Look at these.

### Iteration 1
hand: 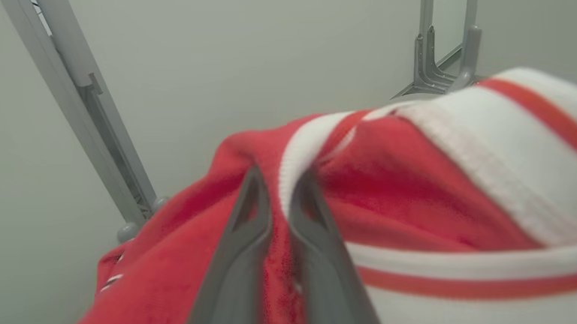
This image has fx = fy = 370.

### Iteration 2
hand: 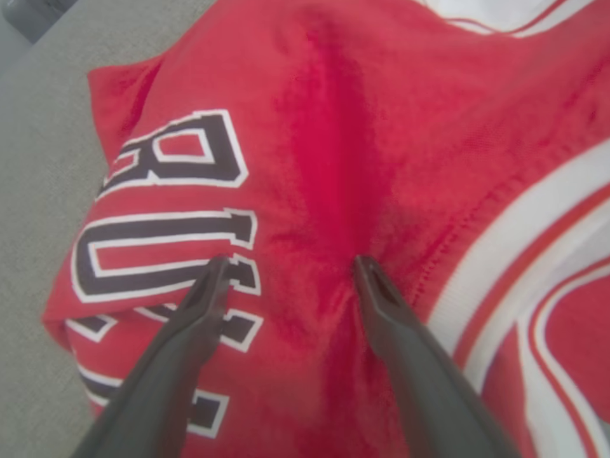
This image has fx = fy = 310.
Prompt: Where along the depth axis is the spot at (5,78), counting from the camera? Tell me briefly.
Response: That's 17.5 cm.

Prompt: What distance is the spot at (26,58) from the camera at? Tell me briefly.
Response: Looks like 17.9 cm.

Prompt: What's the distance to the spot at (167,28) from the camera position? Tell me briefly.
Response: Roughly 18.3 cm from the viewpoint.

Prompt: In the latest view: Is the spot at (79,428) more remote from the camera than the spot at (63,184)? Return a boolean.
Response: false

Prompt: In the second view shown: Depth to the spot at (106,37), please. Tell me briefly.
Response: About 18.1 cm.

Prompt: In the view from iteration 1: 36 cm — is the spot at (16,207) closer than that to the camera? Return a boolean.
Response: false

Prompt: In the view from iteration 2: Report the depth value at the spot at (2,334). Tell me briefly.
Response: Looks like 13.8 cm.

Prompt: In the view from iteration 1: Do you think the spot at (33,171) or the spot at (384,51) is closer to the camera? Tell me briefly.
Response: The spot at (33,171) is the nearer one.

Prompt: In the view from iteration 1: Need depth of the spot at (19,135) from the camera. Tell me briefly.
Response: Approximately 47.7 cm.

